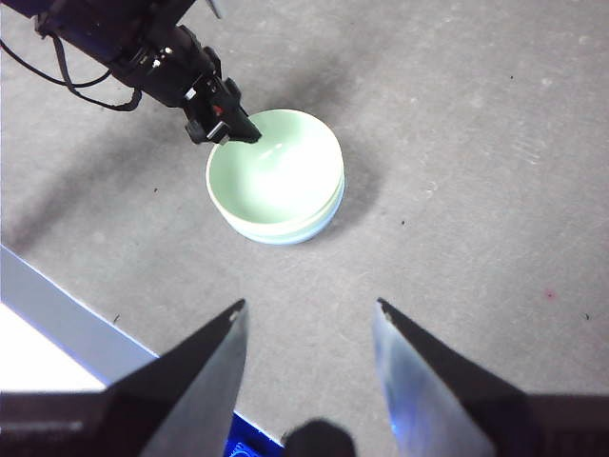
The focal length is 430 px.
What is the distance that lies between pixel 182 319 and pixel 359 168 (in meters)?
0.26

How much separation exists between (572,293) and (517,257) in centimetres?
5.9

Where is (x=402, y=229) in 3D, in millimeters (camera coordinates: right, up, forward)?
(98, -3, 466)

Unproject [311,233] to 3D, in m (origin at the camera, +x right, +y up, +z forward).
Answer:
(0.000, -0.007, 0.437)

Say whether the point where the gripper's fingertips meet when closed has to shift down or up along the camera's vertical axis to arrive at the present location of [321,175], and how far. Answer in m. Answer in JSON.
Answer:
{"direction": "up", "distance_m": 0.081}

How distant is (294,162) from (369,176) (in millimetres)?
89

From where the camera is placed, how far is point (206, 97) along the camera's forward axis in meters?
0.38

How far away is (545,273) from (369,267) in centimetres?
17.3

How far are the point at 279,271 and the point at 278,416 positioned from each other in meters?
0.14

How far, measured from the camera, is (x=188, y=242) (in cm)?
49.3

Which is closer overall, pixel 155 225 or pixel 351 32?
pixel 155 225

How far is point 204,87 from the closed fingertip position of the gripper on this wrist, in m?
0.29

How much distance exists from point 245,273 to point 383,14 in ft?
1.33

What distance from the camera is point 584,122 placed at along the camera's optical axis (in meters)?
0.49

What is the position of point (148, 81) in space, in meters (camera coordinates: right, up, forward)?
(-0.131, 0.117, 0.347)

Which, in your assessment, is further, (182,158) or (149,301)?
(182,158)

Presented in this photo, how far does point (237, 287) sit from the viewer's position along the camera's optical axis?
46.5 centimetres

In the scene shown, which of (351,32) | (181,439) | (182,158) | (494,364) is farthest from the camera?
(351,32)

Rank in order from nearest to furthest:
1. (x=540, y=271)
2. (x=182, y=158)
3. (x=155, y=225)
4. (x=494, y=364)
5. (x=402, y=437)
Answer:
(x=402, y=437) < (x=494, y=364) < (x=540, y=271) < (x=155, y=225) < (x=182, y=158)

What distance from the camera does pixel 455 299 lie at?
430mm

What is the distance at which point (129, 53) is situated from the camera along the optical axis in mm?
327

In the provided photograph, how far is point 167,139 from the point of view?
555 millimetres

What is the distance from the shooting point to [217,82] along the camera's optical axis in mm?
375

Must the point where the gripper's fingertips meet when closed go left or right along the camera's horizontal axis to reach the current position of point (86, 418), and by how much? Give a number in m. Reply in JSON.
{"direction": "left", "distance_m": 0.028}

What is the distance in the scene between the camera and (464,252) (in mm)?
447

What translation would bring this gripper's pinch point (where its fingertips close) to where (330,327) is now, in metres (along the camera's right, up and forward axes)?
(0.019, -0.076, 0.302)

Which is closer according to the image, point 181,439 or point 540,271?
point 181,439
